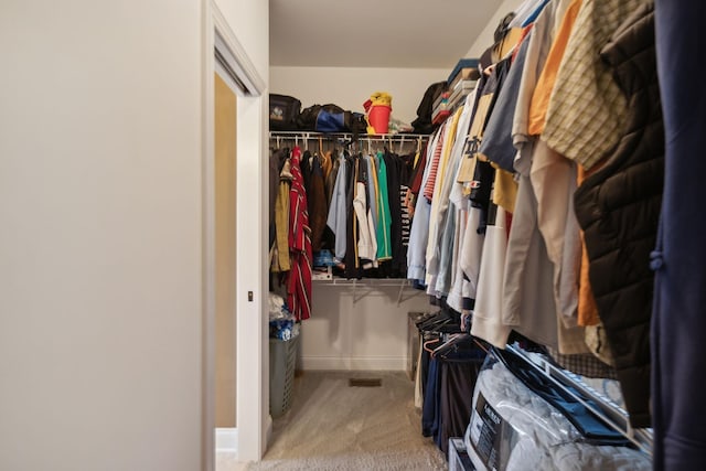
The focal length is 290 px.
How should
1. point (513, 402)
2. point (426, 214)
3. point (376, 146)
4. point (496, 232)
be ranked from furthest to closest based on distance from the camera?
1. point (376, 146)
2. point (426, 214)
3. point (513, 402)
4. point (496, 232)

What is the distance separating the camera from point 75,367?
19.9 inches

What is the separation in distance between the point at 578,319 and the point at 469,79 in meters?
1.42

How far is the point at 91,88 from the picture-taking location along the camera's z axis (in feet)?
1.70

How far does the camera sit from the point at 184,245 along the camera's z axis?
0.81 m

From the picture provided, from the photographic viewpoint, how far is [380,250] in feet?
6.56

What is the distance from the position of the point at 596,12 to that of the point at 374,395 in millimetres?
2351

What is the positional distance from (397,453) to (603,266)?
165cm

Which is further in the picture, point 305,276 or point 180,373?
point 305,276

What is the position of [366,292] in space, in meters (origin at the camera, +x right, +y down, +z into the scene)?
(0.12, 0.52, 2.60)

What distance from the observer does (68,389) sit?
492mm

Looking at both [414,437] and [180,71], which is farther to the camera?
[414,437]

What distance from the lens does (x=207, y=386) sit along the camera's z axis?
91cm

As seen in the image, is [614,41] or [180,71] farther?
[180,71]

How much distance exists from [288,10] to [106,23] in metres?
1.64

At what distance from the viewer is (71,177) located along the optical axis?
19.4 inches

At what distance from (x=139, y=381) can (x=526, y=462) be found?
3.66 feet

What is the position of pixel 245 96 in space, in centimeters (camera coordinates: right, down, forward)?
(-57, -74, 153)

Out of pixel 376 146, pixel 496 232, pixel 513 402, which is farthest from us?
pixel 376 146

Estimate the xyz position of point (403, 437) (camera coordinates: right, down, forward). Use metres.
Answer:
(0.31, 1.24, 1.76)

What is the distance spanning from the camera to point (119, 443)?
1.95 ft

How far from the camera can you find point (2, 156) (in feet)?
1.32

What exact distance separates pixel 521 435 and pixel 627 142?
3.06ft
